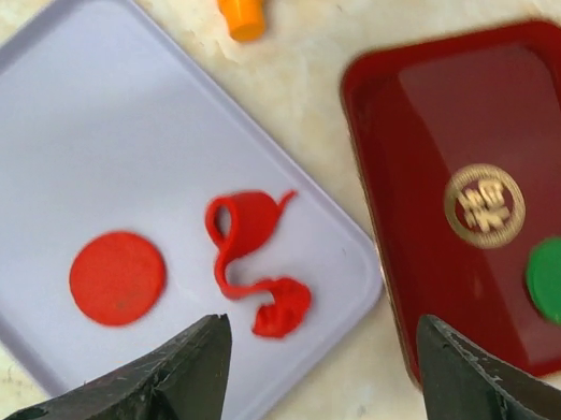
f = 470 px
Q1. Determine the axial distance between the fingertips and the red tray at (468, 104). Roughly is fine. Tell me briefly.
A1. Something like 22 centimetres.

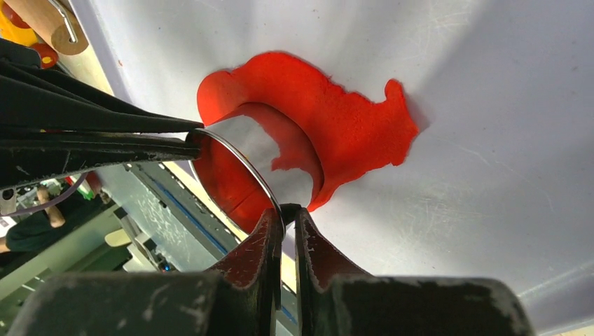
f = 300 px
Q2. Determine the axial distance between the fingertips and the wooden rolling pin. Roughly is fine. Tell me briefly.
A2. Something like 16 centimetres.

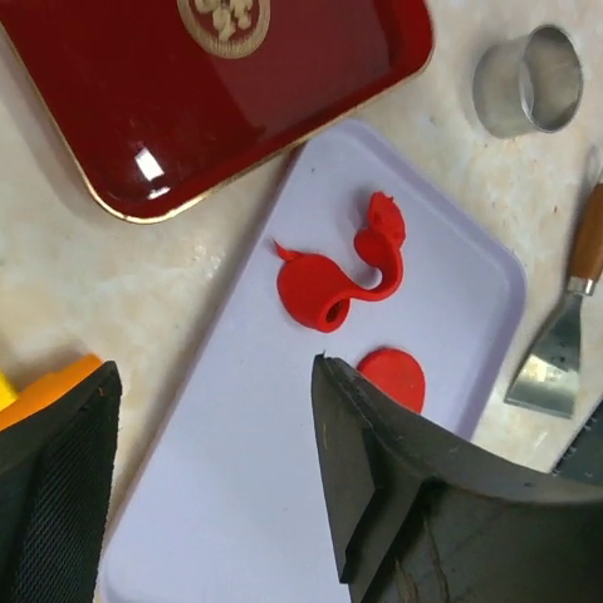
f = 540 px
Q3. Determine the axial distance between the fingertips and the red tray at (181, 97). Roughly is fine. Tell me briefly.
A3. Something like 18 centimetres.

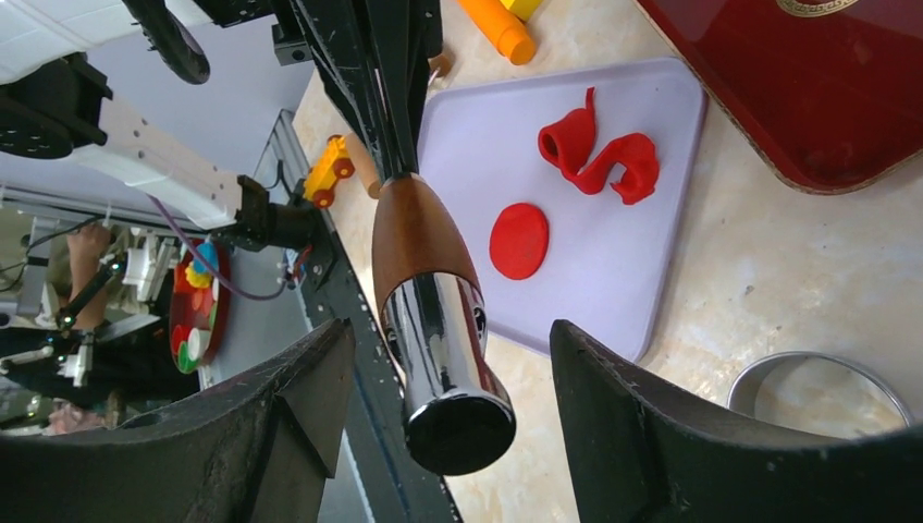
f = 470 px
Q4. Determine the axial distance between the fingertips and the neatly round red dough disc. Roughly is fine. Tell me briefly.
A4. Something like 20 centimetres.

